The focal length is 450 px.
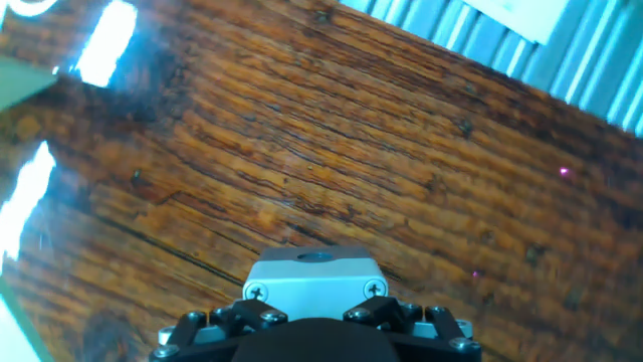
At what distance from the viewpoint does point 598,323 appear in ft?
1.91

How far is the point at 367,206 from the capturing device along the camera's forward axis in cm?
55.7

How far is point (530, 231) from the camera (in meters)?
0.57

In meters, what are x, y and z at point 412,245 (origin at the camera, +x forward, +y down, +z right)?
(0.563, 0.086, 0.109)

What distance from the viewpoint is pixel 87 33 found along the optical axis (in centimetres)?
52.5

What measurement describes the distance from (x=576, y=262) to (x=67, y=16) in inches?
26.75

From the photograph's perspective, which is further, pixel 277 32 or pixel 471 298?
pixel 471 298

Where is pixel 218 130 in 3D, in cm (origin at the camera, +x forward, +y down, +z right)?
(54.1, -5.6, -12.6)

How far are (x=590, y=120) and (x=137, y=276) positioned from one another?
23.04 inches

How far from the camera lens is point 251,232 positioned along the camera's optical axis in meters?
0.55

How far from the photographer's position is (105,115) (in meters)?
0.53

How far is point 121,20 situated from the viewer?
1.724 feet

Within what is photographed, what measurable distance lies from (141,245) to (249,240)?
0.425ft

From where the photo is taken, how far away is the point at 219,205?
0.55m

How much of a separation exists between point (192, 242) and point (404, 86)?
318 mm

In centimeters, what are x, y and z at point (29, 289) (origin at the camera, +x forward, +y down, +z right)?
(54.7, 13.5, -35.4)

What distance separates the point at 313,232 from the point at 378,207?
0.09 meters

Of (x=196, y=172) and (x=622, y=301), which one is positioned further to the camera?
(x=622, y=301)

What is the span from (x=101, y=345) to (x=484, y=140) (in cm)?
53.0

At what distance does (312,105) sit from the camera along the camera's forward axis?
1.785 feet

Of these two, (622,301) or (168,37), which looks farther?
(622,301)
